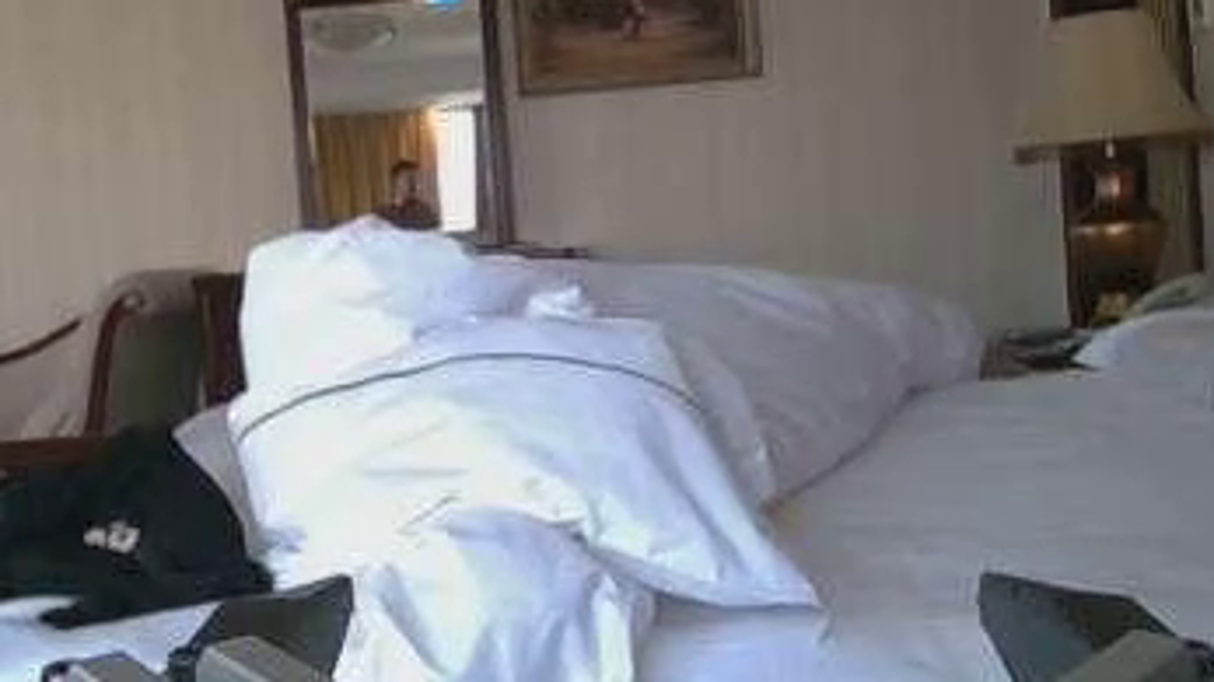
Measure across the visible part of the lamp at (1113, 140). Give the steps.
True size ≈ 56.3 cm
Edges: (1057, 23), (1164, 247)
Size in the image = √((1164 - 1057)² + (247 - 23)²) = 248 px
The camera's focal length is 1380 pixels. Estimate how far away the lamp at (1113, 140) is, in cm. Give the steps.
Distance from the camera = focal length × true size / size in the image = 1380 × 56.3 / 248 = 313.3 cm
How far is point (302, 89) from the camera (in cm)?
448.4
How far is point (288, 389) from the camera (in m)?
1.193
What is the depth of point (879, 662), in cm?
99.0
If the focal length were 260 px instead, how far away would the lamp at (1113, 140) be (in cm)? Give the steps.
Distance from the camera = focal length × true size / size in the image = 260 × 56.3 / 248 = 59.0 cm
